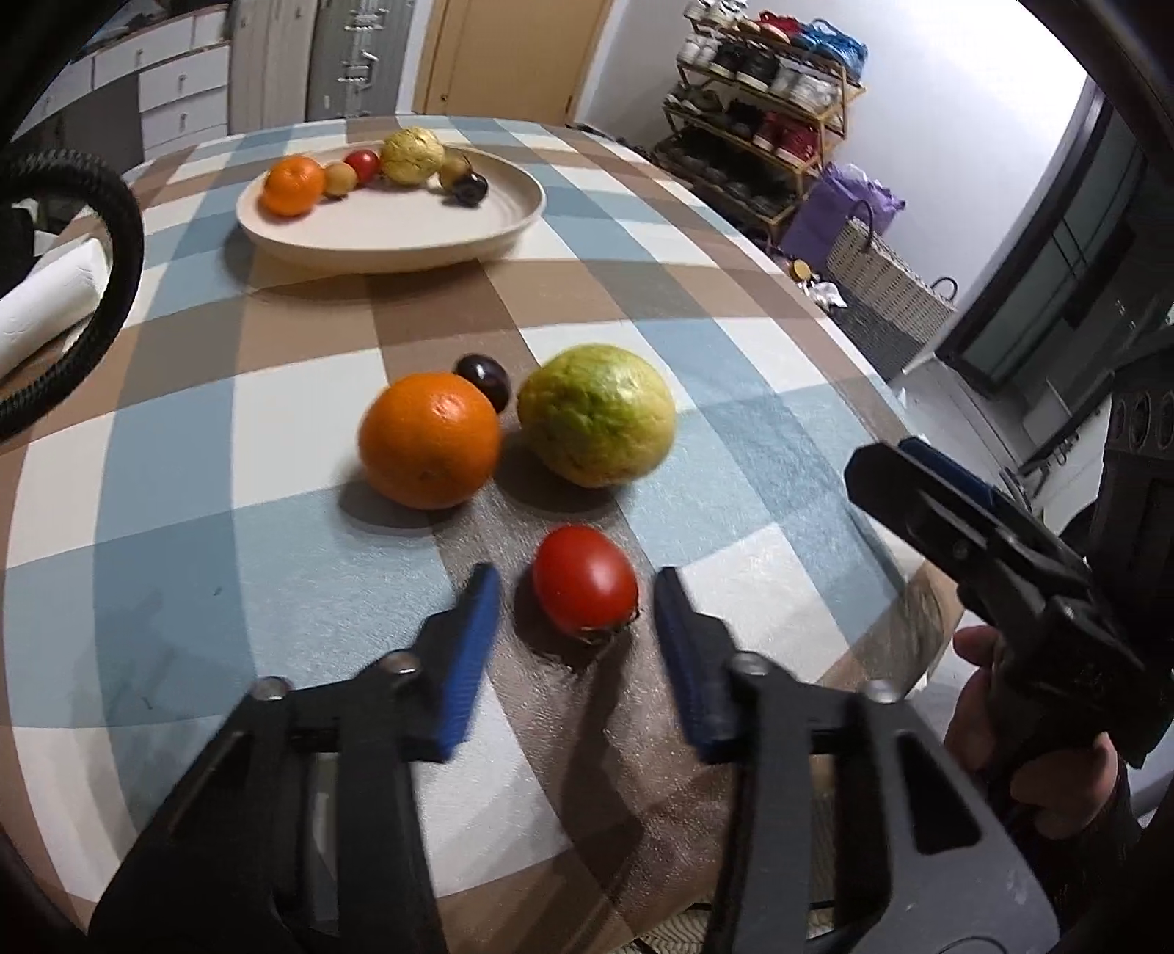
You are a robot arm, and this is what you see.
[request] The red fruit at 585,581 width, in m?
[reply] about 0.030 m
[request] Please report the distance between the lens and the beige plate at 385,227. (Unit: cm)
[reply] about 25.7 cm
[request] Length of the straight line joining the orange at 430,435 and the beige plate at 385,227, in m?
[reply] about 0.217 m
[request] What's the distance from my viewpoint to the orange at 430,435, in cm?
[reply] about 12.9 cm
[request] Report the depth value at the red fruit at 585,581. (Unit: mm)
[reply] about 126 mm
